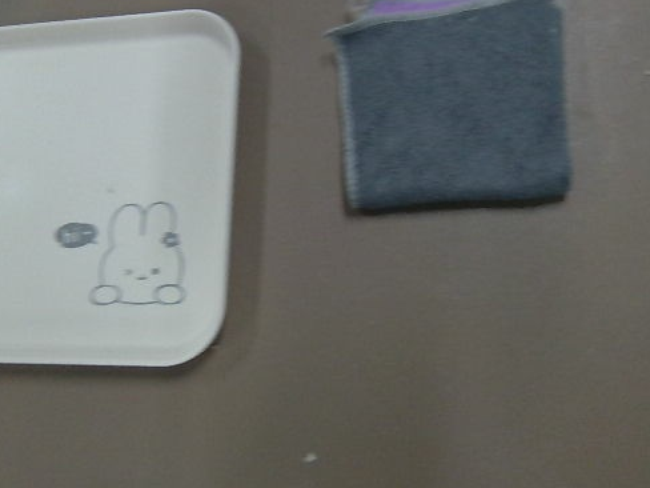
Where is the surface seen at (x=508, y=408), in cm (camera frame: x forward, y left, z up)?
(30.6, -9.1, -8.2)

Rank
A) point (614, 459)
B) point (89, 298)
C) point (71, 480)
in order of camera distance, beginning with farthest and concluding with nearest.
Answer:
point (89, 298) > point (71, 480) > point (614, 459)

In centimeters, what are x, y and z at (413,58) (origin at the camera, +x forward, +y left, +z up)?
(34.7, -4.9, 10.4)

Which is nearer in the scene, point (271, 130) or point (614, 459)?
point (614, 459)

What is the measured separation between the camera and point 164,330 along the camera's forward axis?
34.5cm

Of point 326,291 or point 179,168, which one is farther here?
point 179,168

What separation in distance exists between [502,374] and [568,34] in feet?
0.625

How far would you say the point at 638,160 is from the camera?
0.324 m

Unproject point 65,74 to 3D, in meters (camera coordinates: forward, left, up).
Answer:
(0.395, 0.167, 0.109)

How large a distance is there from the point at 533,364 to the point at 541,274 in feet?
0.151

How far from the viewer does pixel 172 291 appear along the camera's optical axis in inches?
13.81

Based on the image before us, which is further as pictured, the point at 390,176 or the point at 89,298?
the point at 89,298

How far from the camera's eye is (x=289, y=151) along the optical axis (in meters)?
0.356

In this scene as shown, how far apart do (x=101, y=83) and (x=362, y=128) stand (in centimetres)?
17.3

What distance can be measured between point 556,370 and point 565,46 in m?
0.176

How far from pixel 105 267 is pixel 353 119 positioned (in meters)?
0.169

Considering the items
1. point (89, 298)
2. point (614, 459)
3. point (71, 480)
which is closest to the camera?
point (614, 459)

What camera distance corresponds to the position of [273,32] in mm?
375

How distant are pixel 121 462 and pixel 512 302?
224 mm

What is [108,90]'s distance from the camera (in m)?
0.388

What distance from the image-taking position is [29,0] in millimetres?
414

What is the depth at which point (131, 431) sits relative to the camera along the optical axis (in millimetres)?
332

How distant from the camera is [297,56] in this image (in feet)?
1.209
